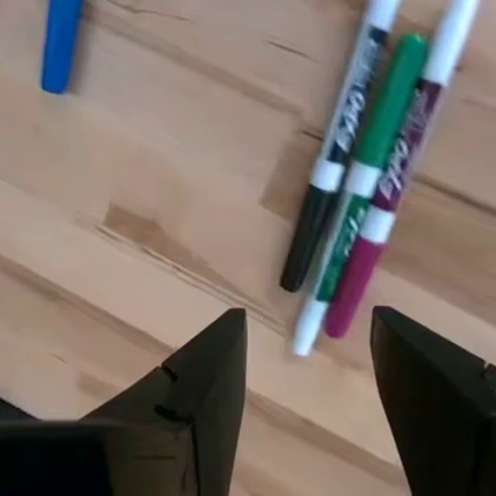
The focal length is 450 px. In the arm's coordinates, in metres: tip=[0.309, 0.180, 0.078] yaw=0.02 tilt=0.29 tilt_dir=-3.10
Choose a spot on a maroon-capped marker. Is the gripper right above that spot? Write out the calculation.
Maroon-capped marker: pixel (375, 255)
Spot straight below the gripper: (351, 232)
Gap right in the image ≈ 0.010 m
Gap up in the image ≈ -0.010 m
Image right, in the arm's axes = (cos(yaw), sin(yaw)) = (cos(0.02), sin(0.02)) = (1.000, 0.020)
Image up, in the arm's axes = (-sin(yaw), cos(yaw)) = (-0.020, 1.000)
Move = gap right · image right + gap up · image up = 0.010 · (1.000, 0.020) + (-0.010) · (-0.020, 1.000) = (0.010, -0.010) m
Goal = tip + move = (0.309, 0.180) + (0.010, -0.010) = (0.319, 0.170) m
Length of the move = √(0.010² + (-0.010)²) = 0.014 m
Lined up (within 0.02 m)? 0.014 < 0.02, so yes
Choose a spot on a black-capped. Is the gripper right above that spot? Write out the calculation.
Black-capped: pixel (320, 219)
Spot straight below the gripper: (351, 232)
Gap right in the image ≈ -0.013 m
Gap up in the image ≈ 0.003 m
Image right, in the arm's axes = (cos(yaw), sin(yaw)) = (cos(0.02), sin(0.02)) = (1.000, 0.020)
Image up, in the arm's axes = (-sin(yaw), cos(yaw)) = (-0.020, 1.000)
Move = gap right · image right + gap up · image up = -0.013 · (1.000, 0.020) + 0.003 · (-0.020, 1.000) = (-0.013, 0.003) m
Goal = tip + move = (0.309, 0.180) + (-0.013, 0.003) = (0.296, 0.183) m
Length of the move = √((-0.013)² + 0.003²) = 0.013 m
Lined up (within 0.02 m)? 0.013 < 0.02, so yes
